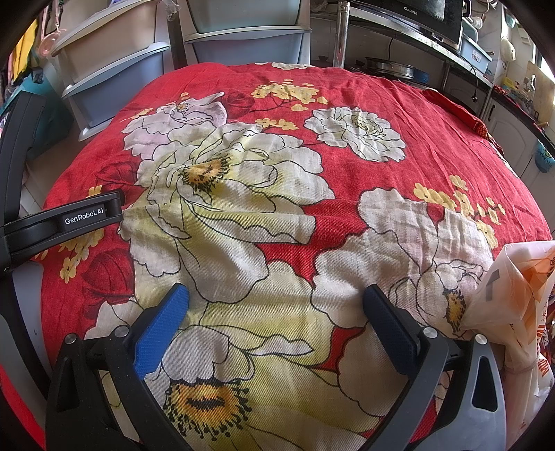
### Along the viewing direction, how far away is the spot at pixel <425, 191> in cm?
14

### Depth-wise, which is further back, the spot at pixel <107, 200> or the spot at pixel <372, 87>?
spot at pixel <372, 87>

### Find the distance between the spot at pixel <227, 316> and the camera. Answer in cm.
10

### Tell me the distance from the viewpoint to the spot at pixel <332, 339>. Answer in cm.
9

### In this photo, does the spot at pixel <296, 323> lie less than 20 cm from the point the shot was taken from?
Yes

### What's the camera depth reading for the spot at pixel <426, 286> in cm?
10

